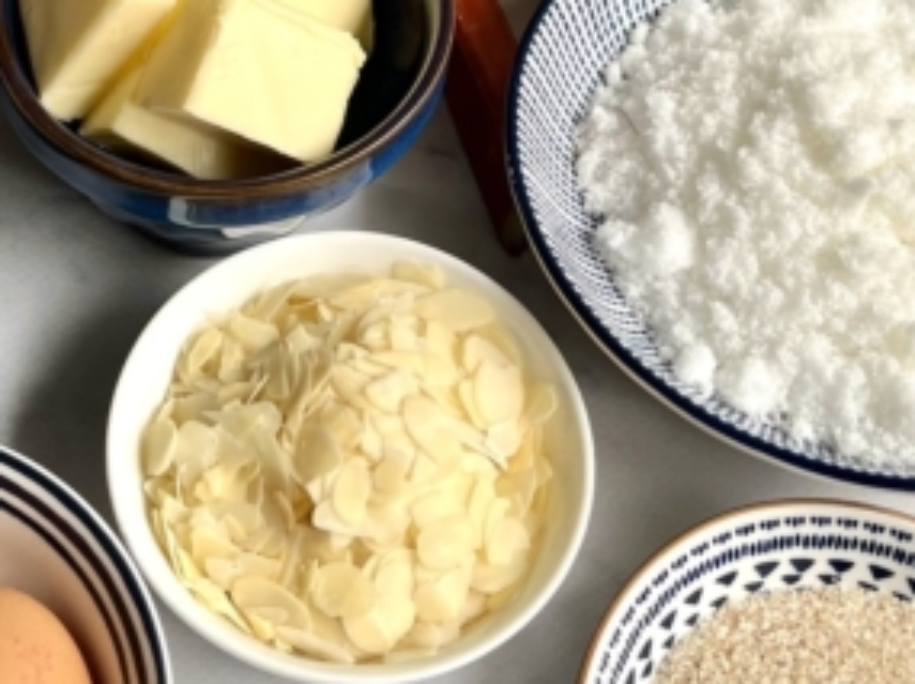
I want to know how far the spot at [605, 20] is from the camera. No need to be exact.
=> 51 centimeters
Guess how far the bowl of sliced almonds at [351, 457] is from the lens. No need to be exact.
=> 44 centimeters
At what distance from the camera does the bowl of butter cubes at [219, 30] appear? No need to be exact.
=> 45 centimeters
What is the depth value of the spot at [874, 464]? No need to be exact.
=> 45 centimeters
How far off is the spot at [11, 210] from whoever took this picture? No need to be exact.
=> 50 centimeters
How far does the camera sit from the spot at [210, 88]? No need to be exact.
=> 45 centimeters
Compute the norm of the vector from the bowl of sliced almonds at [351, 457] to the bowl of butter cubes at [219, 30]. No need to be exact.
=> 8 centimeters
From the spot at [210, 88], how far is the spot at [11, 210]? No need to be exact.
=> 7 centimeters
